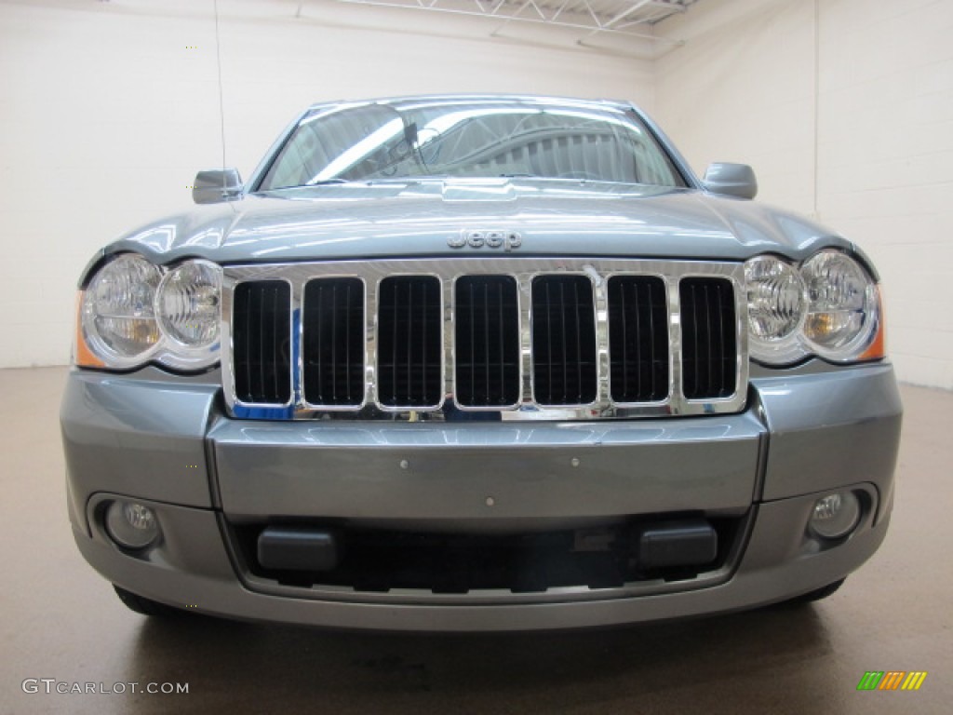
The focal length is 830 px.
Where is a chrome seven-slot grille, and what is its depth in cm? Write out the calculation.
Position in the image: (486, 338)
Edge pixels: (223, 338), (742, 338)
Span in the image = 742 - 223 = 519 px
Actual span ~ 110.2 cm
Depth = focal length * actual span / span in the image = 830 * 110.2 / 519 = 176.2 cm
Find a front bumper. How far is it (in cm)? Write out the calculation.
Position in the image: (478, 495)
Edge pixels: (73, 502), (890, 490)
Span in the image = sqrt((890 - 73)**2 + (502 - 490)**2) = 817 px
Actual span ~ 165.8 cm
Depth = focal length * actual span / span in the image = 830 * 165.8 / 817 = 168.4 cm
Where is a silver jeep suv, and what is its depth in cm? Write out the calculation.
Position in the image: (478, 383)
Edge pixels: (67, 388), (890, 376)
Span in the image = sqrt((890 - 67)**2 + (388 - 376)**2) = 823 px
Actual span ~ 174.7 cm
Depth = focal length * actual span / span in the image = 830 * 174.7 / 823 = 176.2 cm
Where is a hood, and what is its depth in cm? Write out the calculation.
Position in the image: (476, 207)
Edge pixels: (111, 247), (842, 241)
Span in the image = sqrt((842 - 111)**2 + (247 - 241)**2) = 731 px
Actual span ~ 167.9 cm
Depth = focal length * actual span / span in the image = 830 * 167.9 / 731 = 190.6 cm
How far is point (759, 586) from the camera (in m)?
1.755
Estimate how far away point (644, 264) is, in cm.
179.1
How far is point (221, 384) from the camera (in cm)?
175.4
